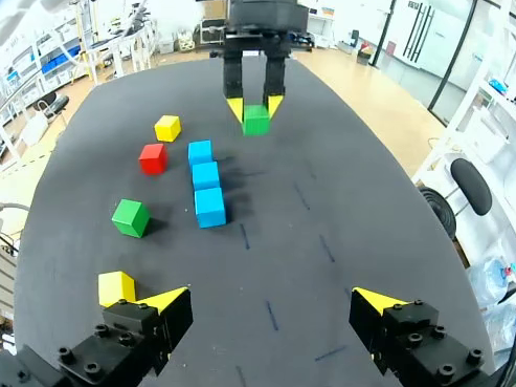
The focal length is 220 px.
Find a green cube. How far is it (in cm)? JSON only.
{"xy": [131, 215], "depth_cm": 19.8}
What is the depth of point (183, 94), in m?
0.398
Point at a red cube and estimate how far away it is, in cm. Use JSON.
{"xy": [154, 155], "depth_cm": 24.9}
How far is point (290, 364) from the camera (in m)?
0.169
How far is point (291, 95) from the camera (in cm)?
43.5
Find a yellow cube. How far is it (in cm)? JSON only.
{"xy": [169, 127], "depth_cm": 28.5}
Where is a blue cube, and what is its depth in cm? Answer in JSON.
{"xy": [210, 210], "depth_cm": 21.6}
